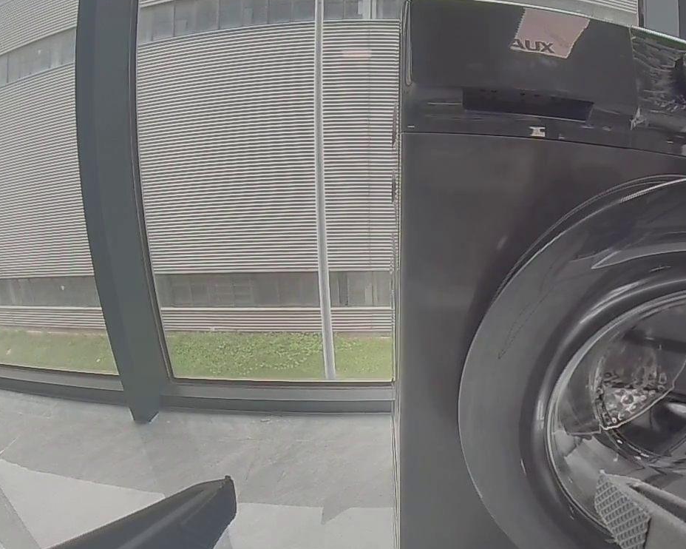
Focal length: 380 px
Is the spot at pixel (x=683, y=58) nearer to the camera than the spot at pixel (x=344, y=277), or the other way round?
Looks like the spot at pixel (x=683, y=58).

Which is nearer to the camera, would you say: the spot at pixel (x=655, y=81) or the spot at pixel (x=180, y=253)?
It looks like the spot at pixel (x=655, y=81) is nearer.

